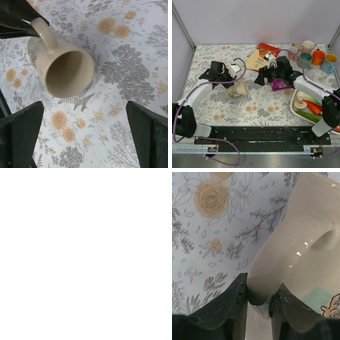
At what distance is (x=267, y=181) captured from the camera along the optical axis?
0.241 meters

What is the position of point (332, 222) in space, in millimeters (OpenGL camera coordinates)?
(40, 17, -114)

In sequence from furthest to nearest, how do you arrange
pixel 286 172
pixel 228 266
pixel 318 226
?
pixel 228 266 > pixel 286 172 > pixel 318 226

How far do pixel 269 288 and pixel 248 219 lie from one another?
14.8 centimetres

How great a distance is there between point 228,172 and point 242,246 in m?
0.083

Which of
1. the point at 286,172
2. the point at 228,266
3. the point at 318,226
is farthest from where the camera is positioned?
the point at 228,266

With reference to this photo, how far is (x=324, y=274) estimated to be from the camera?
0.445ft

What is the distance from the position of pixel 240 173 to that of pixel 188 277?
134mm

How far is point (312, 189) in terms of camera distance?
131 millimetres

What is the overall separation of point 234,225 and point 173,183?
0.084 m

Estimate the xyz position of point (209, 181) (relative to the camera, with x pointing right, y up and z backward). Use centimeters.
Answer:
(-5.2, 8.3, -24.8)

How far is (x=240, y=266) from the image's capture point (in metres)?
0.258

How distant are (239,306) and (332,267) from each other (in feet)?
0.225

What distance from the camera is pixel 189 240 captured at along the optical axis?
26.0 centimetres

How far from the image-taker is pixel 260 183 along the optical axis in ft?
0.794

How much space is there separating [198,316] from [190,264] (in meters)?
0.194

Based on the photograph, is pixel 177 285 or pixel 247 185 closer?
pixel 247 185

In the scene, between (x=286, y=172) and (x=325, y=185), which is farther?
(x=286, y=172)

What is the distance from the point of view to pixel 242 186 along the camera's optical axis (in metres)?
0.245

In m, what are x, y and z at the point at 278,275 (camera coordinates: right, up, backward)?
(0.011, -0.009, -0.110)

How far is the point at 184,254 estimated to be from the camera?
10.38 inches

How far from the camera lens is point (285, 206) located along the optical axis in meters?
0.242
